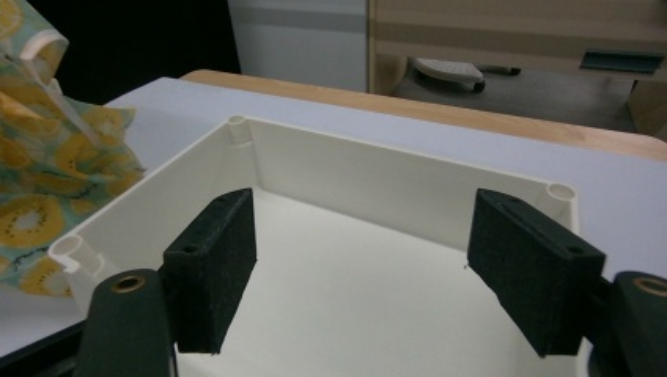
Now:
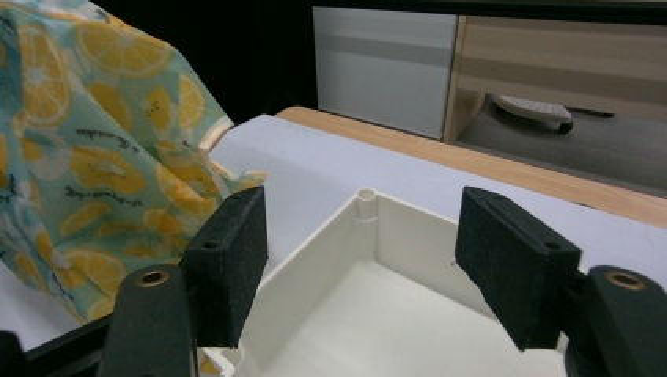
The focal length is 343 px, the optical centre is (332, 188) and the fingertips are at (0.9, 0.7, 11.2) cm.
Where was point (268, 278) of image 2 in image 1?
[126, 194]
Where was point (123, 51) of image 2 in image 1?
out of view
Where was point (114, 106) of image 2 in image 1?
out of view
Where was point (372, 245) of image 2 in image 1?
[253, 172]
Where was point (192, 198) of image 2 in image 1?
[25, 115]
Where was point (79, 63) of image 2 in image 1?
out of view
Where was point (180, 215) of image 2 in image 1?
[19, 137]
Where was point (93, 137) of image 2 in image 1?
out of view
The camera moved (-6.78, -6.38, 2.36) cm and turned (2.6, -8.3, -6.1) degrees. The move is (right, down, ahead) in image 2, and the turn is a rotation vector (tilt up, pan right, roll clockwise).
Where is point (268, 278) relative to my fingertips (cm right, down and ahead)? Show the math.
In image 1: (126, 194)
Lens distortion: small
With the camera's turn undone = (126, 194) rotated by (-2.6, 8.3, 6.1) degrees = (188, 191)
Disparity in y = 191 − 278 = -87 px
Pixels from centre = 191 − 188 = 3 px
Depth = (focal length × move down − pixels from centre × move ahead) ÷ disparity = (343 × (-6.38) − 3 × 2.36) ÷ (-87) = (-2188.34 − 7.08) ÷ (-87) = -2195.42 ÷ (-87) = 25.2 cm
Right of the camera = (x − centre x) × depth ÷ focal length = (268 − 332) × 25.2 ÷ 343 = -4.7 cm
Down from the camera = (y − centre y) × depth ÷ focal length = (278 − 188) × 25.2 ÷ 343 = 6.6 cm
Offset = (right, down, depth) − fingertips = (-4.7, 6.6, 25.2) − (0.9, 0.7, 11.2) = (-5.6, 5.9, 14.0) cm
Would the fingertips close on that exact spot? no
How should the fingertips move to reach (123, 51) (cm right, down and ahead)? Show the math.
In image 1: out of view, so can't triangulate
Depth by eye ≈ 20.6 cm
Right of the camera ≈ -12.7 cm
Down from the camera ≈ -8.4 cm
Offset = (right, down, depth) − fingertips = (-12.7, -8.4, 20.6) − (0.9, 0.7, 11.2) = (-13.6, -9.1, 9.4) cm
Would the fingertips close on that exact spot? no
